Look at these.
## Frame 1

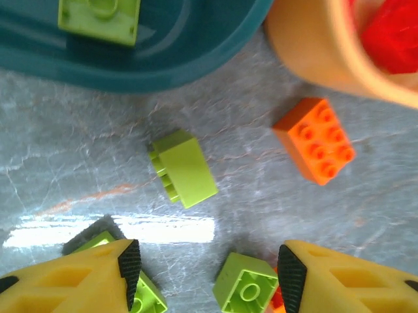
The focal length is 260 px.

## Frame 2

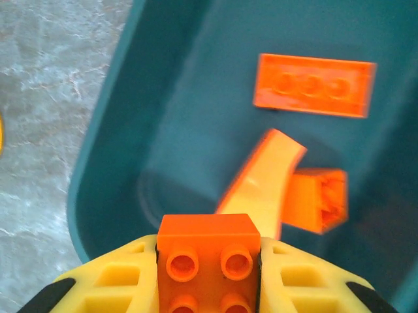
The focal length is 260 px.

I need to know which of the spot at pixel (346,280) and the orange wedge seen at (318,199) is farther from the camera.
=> orange wedge seen at (318,199)
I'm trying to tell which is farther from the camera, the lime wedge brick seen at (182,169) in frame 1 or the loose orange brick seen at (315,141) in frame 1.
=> loose orange brick
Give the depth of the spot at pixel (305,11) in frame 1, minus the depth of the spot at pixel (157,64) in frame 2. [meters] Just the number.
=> -0.042
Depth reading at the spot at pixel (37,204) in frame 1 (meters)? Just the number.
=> 0.134
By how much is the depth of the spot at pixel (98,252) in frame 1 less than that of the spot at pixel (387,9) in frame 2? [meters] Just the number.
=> 0.077
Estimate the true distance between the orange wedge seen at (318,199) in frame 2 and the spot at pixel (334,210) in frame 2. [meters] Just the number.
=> 0.021
